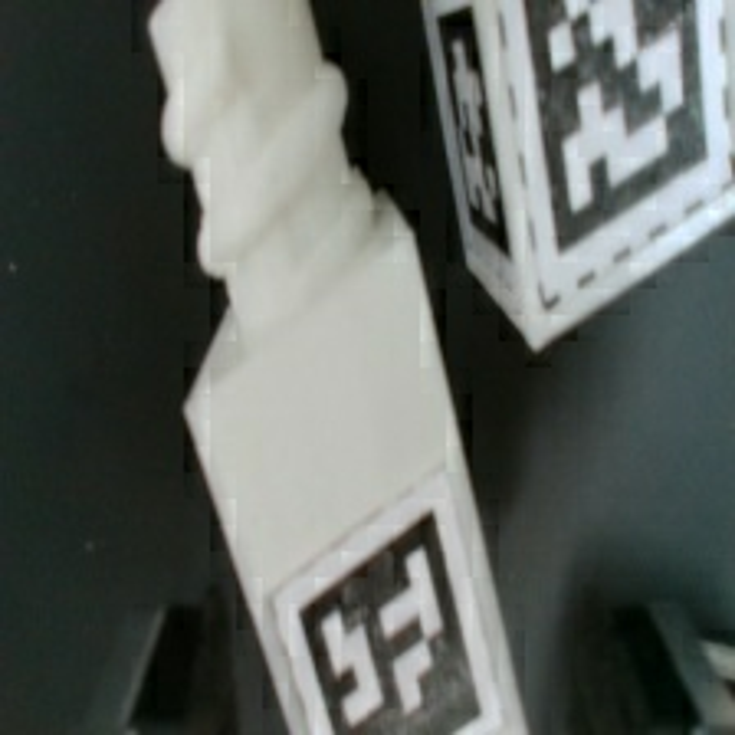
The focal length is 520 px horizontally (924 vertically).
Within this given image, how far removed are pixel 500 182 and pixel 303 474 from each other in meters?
0.033

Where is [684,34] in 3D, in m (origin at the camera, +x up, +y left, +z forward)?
(0.022, -0.037, 0.062)

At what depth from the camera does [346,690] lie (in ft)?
0.239

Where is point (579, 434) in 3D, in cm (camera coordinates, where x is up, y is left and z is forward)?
(-0.8, -4.1, 10.2)

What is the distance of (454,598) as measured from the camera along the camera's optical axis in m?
0.072

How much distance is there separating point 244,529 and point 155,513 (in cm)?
3.7

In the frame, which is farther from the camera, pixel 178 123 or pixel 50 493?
pixel 50 493

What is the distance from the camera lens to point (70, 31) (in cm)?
8.2

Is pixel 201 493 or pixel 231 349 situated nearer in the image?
pixel 231 349

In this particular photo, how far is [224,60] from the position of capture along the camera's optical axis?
0.210 feet

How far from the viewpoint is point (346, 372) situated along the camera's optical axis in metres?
0.066

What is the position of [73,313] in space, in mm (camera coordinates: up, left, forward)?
(5, 51, 89)

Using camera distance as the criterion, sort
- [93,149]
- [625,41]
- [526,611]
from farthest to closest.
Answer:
1. [526,611]
2. [93,149]
3. [625,41]

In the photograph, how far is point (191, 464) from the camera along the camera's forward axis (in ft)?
0.313

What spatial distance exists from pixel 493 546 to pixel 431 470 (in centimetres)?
4.1

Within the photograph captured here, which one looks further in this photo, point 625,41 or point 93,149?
point 93,149

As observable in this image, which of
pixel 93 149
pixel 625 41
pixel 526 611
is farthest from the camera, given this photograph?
pixel 526 611

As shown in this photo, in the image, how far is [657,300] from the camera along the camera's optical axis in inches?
3.91

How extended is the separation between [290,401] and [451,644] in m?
0.030

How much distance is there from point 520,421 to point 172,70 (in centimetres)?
7.0

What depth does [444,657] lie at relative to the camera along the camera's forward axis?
7.3 cm

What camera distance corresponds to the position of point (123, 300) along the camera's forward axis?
0.090m
